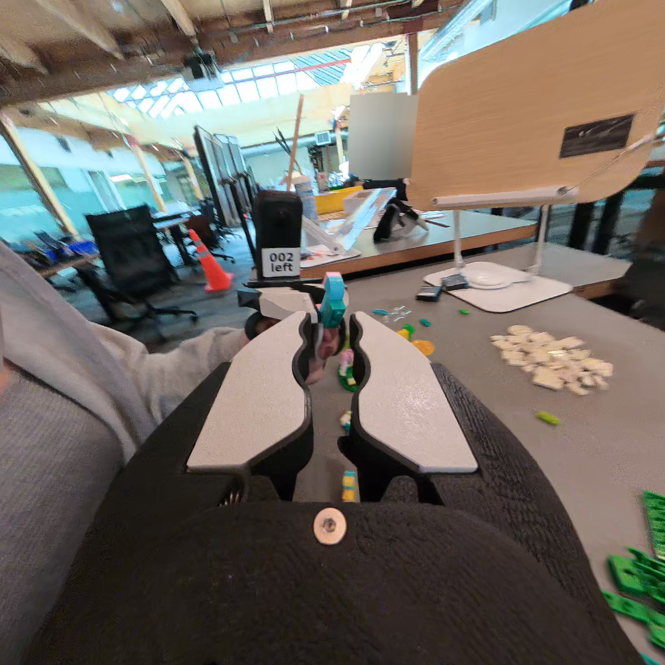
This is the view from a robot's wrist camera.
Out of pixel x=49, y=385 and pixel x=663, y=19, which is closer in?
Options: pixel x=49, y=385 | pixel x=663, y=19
pixel x=49, y=385

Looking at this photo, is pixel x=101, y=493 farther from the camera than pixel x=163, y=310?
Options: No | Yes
No

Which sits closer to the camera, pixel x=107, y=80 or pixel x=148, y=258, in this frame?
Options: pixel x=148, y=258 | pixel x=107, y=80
pixel x=148, y=258

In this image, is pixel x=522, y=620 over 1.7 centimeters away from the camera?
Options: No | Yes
Yes

